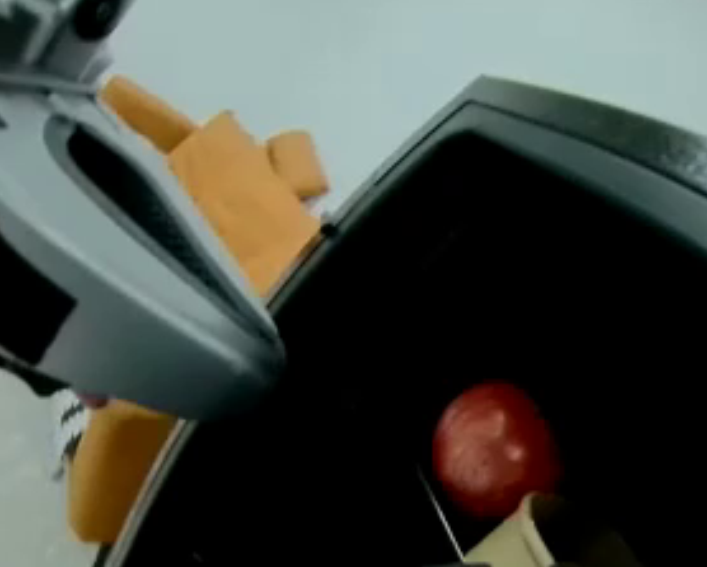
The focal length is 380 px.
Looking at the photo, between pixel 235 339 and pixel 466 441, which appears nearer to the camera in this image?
pixel 235 339

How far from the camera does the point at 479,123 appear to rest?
0.16 meters

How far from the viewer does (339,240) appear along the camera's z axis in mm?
192

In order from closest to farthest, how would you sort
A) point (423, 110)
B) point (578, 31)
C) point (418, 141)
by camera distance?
point (418, 141) → point (578, 31) → point (423, 110)

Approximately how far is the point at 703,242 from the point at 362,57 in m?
1.81

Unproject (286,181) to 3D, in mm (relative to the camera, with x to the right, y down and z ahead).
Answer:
(-241, -352, 1435)

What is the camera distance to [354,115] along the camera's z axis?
1510 millimetres

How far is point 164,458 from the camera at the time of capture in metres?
0.25

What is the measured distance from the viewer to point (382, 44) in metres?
1.57

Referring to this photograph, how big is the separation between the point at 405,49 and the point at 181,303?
1677mm

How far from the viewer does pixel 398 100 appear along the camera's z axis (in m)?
1.41

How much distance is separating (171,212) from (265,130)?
1.80m

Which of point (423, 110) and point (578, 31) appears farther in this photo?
point (423, 110)

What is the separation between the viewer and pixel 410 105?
135.8 cm

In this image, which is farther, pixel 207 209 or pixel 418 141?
pixel 207 209

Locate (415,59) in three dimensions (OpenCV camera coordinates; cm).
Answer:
(17.7, -85.2, 142.8)

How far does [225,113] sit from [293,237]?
1.01 m

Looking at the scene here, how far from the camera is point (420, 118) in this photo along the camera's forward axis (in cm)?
130.7

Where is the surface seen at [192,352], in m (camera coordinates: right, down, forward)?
(-0.037, 0.014, 0.090)

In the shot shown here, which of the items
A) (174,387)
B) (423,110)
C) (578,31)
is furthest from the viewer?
(423,110)

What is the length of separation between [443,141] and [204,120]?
2.06 metres

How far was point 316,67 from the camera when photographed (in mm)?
1745

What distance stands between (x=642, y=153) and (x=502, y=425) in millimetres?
144
